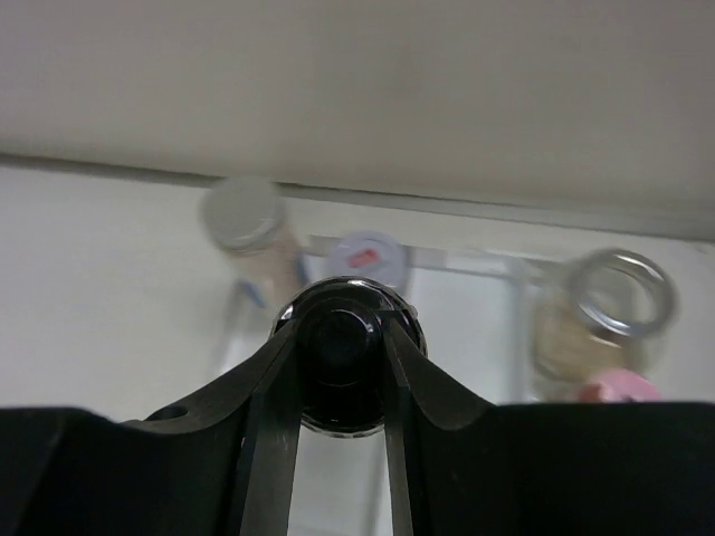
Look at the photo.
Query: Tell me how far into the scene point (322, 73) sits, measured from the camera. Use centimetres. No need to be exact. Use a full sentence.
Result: Point (322, 73) lies at roughly 39 centimetres from the camera.
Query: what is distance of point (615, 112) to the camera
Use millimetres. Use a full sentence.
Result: In this image, the depth of point (615, 112) is roughly 371 millimetres.
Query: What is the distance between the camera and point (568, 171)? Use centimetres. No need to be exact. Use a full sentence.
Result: In this image, the depth of point (568, 171) is roughly 44 centimetres.
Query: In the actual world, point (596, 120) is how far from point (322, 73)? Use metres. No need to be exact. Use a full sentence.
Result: The vector from point (596, 120) to point (322, 73) has a length of 0.24 metres.
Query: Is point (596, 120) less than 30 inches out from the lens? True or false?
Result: true
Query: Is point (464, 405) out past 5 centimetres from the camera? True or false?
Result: true
